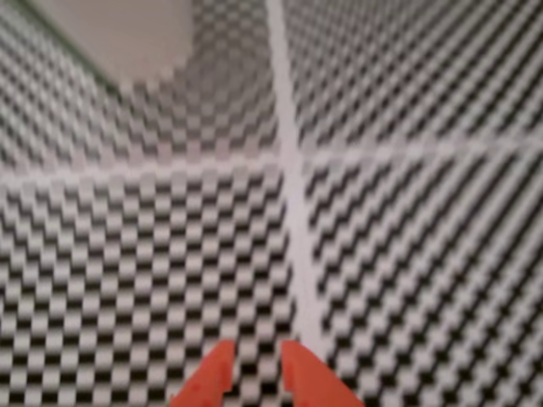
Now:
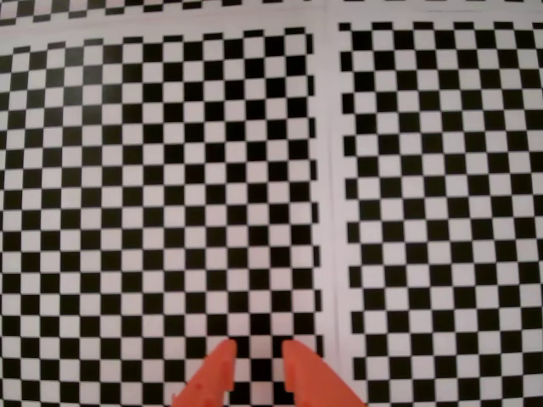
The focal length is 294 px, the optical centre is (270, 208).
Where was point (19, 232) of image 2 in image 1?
[43, 334]
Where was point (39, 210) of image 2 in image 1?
[62, 315]
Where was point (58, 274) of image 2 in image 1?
[74, 372]
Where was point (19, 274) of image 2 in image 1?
[40, 372]
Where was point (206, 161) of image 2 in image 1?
[203, 267]
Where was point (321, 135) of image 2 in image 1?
[296, 242]
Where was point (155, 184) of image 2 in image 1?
[161, 288]
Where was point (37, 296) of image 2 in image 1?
[55, 392]
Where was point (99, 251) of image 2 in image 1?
[111, 350]
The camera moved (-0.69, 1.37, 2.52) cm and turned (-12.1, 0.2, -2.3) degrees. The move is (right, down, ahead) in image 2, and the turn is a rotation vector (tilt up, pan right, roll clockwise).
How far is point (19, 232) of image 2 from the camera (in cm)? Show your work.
In image 1: (43, 334)
Lens distortion: small
Without the rotation = (43, 334) rotated by (12.1, -0.2, 2.3) degrees = (52, 257)
Disparity in x = 52 − 19 = 33 px
Pixels from centre = 52 − 270 = -218 px
Depth = (focal length × move right − pixels from centre × move ahead) / disparity = (294 × (-0.69) − (-218) × 2.52) / 33 = (-202.86 − (-549.36)) / 33 = 346.5 / 33 = 10.5 cm
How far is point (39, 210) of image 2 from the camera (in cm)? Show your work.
In image 1: (62, 315)
Lens distortion: small
Without the rotation = (62, 315) rotated by (12.1, -0.2, 2.3) degrees = (68, 241)
Disparity in y = 241 − 210 = 31 px
Pixels from centre = 241 − 208 = 33 px
Depth = (focal length × move down − pixels from centre × move ahead) / disparity = (294 × 1.37 − 33 × 2.52) / 31 = (402.78 − 83.16) / 31 = 319.62 / 31 = 10.3 cm
